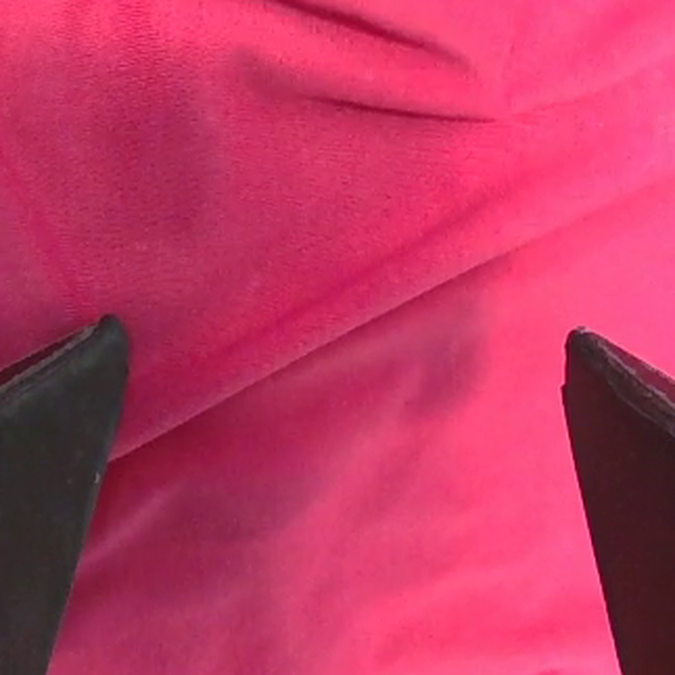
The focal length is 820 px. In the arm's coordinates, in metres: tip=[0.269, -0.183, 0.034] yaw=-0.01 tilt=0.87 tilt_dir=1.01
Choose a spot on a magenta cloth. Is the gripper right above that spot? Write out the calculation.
Magenta cloth: pixel (377, 65)
Spot straight below the gripper: (297, 323)
Gap right in the image ≈ 0.017 m
Gap up in the image ≈ 0.050 m
Image right, in the arm's axes = (cos(yaw), sin(yaw)) = (cos(-0.01), sin(-0.01)) = (1.000, -0.010)
Image up, in the arm's axes = (-sin(yaw), cos(yaw)) = (0.010, 1.000)
Move = gap right × image right + gap up × image up = 0.017 × (1.000, -0.010) + 0.050 × (0.010, 1.000) = (0.018, 0.050) m
New position = tip + move = (0.269, -0.183) + (0.018, 0.050) = (0.287, -0.133) m
Distance to move = √(0.018² + 0.050²) = 0.053 m
Lined up (within 0.02 m)? 0.053 ≥ 0.02, so no
